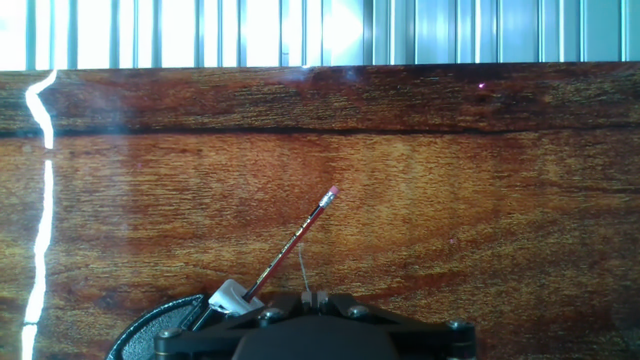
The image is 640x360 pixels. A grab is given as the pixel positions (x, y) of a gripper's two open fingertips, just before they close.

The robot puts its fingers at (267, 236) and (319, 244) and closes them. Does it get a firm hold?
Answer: Yes

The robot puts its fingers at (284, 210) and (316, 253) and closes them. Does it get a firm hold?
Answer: Yes

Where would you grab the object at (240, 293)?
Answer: [[271, 239], [294, 266]]

